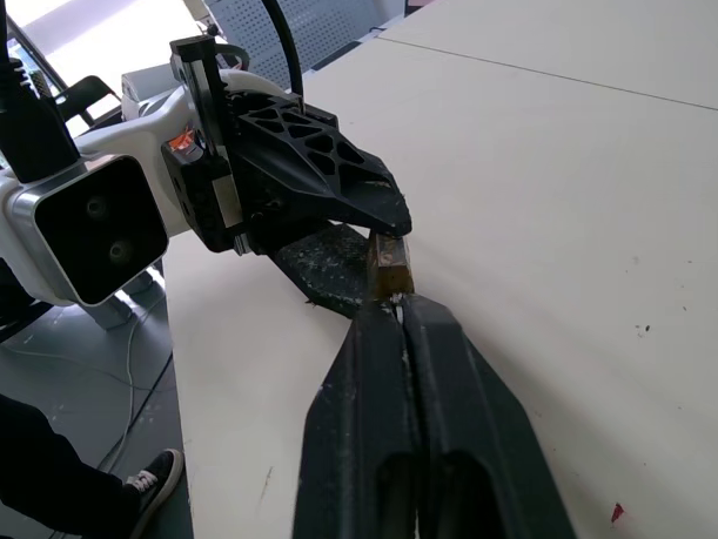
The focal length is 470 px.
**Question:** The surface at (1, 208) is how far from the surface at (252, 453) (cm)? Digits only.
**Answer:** 16.3

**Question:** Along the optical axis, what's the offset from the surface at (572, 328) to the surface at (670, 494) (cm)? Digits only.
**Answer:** -6.0

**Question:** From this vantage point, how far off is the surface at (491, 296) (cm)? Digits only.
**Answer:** 25.0

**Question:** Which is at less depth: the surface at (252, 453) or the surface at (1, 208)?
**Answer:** surface at (1, 208)

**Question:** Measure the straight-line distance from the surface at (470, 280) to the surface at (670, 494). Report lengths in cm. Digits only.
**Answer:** 13.4

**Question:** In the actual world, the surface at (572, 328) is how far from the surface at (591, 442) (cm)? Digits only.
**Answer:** 5.6

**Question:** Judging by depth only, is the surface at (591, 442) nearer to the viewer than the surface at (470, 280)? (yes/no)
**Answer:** yes

